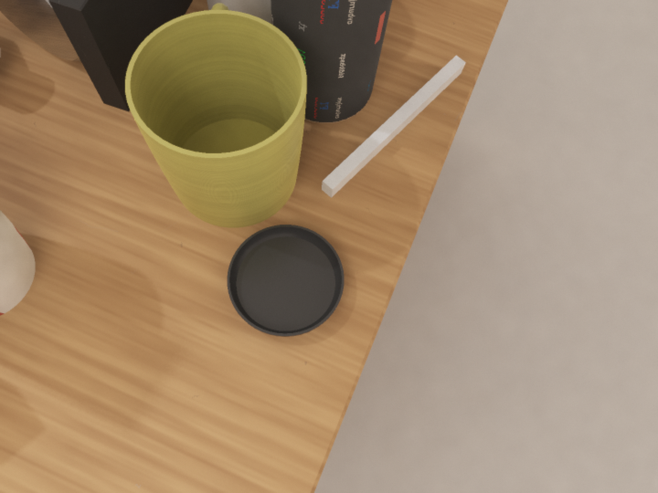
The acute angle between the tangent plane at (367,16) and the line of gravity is 0°.
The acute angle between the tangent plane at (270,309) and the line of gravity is 90°.
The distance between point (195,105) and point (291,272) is 11.6cm.
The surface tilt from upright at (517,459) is 90°.
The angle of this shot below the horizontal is 69°.
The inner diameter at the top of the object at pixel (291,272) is 6.3cm.
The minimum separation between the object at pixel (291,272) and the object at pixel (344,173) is 2.9cm.
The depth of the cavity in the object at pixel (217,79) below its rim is 8.6cm.
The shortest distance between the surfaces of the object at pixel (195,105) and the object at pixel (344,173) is 1.6cm.
